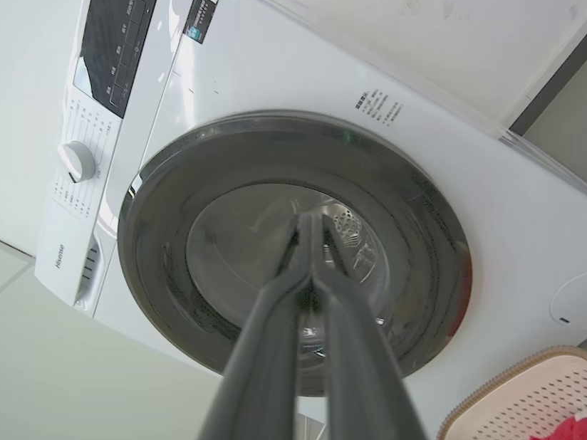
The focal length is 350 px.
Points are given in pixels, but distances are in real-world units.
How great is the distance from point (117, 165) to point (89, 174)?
4.9 cm

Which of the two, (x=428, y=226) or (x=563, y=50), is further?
(x=563, y=50)

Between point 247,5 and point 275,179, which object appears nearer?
point 247,5

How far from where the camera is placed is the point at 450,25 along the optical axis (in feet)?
2.710

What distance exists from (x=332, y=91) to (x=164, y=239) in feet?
1.006

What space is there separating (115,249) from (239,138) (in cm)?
31.4

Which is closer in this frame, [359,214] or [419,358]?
[359,214]

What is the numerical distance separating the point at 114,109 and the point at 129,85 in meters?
0.042

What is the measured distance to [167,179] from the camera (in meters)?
0.432

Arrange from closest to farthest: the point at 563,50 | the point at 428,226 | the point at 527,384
the point at 428,226
the point at 527,384
the point at 563,50

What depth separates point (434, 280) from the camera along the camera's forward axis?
0.452 meters

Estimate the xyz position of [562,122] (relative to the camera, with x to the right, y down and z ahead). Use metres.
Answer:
(0.652, -0.236, 0.807)

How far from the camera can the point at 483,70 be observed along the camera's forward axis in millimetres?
864

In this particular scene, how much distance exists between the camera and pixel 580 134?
740 mm

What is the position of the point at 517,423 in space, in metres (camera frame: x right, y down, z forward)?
(0.341, 0.312, 0.525)

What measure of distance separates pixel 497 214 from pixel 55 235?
0.662m

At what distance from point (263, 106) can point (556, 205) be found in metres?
0.376

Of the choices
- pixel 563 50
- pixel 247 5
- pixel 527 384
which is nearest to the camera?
pixel 247 5

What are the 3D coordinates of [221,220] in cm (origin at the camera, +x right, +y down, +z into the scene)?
(-10.7, 0.0, 52.4)

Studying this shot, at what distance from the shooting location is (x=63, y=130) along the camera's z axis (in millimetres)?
486

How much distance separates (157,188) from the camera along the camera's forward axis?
441mm

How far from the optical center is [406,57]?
87.6 centimetres

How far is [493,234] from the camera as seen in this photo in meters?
0.446
